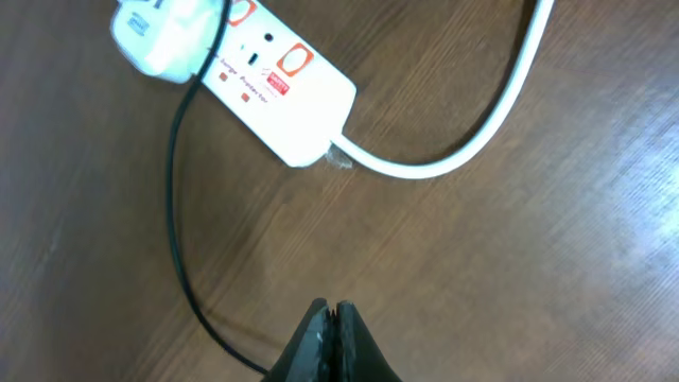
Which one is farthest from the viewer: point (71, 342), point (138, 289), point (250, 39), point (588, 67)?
point (71, 342)

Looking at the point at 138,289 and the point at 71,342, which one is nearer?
the point at 138,289

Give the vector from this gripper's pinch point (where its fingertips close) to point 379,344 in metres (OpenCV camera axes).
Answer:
(0.030, 0.073, 0.144)

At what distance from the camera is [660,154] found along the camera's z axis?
0.186 meters

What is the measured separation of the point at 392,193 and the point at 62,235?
12.33 inches

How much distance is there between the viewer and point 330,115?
21.7 cm

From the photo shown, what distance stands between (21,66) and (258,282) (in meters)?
0.309

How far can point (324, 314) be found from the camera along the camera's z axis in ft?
0.268

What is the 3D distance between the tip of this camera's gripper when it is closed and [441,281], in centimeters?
14.9

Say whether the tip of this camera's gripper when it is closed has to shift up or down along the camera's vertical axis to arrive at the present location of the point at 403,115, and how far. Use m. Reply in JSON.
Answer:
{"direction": "up", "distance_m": 0.083}

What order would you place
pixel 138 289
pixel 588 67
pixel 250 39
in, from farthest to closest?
pixel 138 289
pixel 250 39
pixel 588 67

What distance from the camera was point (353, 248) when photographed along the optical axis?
0.240m

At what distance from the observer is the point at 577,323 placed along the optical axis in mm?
203

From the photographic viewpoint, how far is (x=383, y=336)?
0.238 m

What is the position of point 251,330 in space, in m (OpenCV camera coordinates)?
(-0.066, 0.110, 0.268)

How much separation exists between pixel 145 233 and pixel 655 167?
1.172ft

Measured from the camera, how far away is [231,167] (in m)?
0.264

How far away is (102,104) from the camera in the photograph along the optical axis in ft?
0.976

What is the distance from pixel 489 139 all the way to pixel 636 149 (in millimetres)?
76

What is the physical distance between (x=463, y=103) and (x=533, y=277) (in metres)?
0.115

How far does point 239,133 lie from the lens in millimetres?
260

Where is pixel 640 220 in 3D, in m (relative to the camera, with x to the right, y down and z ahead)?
(0.170, 0.017, 0.191)

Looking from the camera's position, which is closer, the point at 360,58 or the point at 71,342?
the point at 360,58

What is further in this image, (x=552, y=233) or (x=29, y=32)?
(x=29, y=32)

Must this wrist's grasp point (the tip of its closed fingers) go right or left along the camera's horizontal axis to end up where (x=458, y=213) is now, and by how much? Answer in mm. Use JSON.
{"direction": "right", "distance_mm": 78}

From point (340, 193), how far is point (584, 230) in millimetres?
149

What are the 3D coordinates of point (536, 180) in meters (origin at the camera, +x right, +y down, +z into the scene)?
(0.119, -0.005, 0.205)
